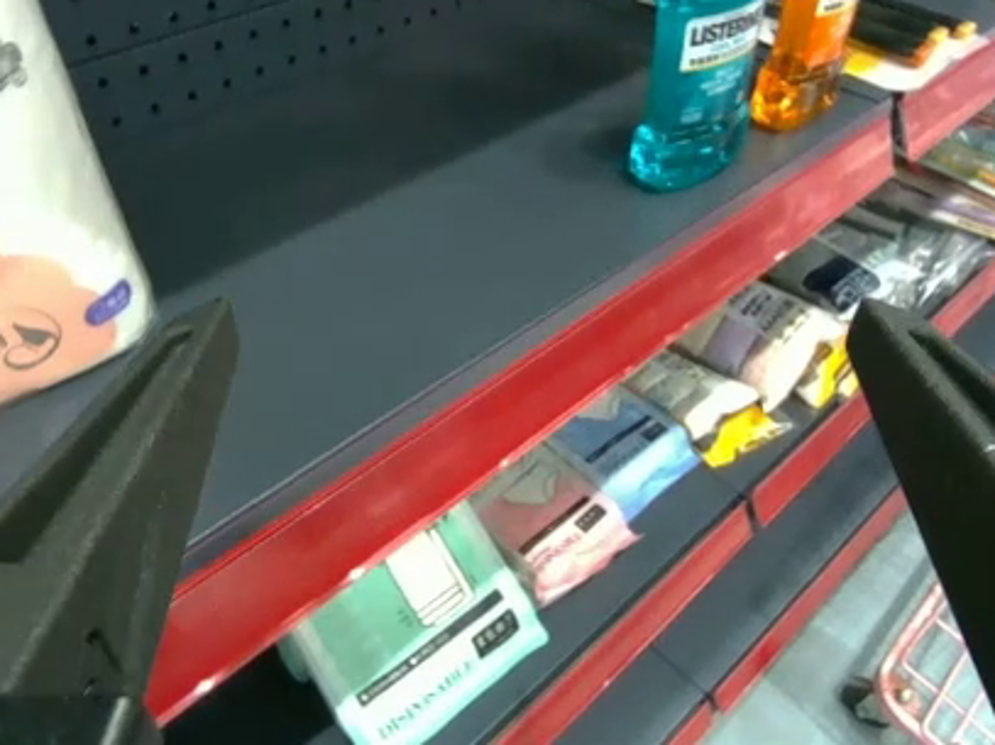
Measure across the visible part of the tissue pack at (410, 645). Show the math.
Real size ≈ 17.9 cm
Edge pixels: (331, 706), (510, 570)
Size in pixels = √((510 − 331)² + (706 − 570)²) = 225 px
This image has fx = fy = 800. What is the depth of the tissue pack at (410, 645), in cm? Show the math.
Depth = focal length × real size ÷ size in pixels = 800 × 17.9 ÷ 225 = 63.6 cm
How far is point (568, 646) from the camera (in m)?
0.71
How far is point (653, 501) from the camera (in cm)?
80.3
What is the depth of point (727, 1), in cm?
38.3
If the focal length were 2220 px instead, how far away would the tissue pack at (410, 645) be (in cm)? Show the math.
Depth = focal length × real size ÷ size in pixels = 2220 × 17.9 ÷ 225 = 176.6 cm
